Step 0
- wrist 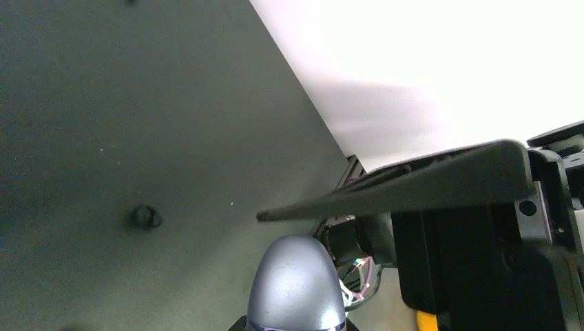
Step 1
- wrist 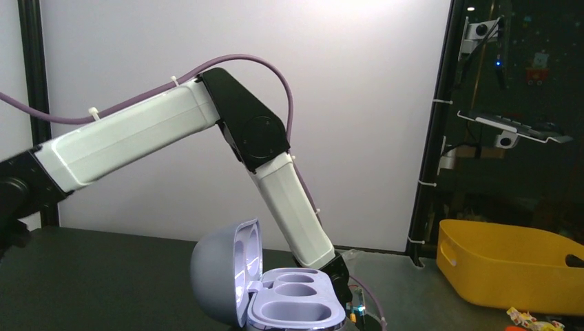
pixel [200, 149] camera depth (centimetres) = 76.5
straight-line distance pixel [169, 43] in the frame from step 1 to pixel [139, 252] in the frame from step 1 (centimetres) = 50.6
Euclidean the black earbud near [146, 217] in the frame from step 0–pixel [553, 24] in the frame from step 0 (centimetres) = 68.2
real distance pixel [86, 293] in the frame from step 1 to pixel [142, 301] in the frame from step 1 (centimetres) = 11.2
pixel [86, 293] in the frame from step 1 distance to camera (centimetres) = 55.9
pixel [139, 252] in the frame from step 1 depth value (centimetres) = 71.0
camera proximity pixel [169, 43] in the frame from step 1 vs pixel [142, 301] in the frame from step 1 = pixel [142, 301] in the frame from step 1
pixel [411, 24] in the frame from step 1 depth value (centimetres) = 68.6
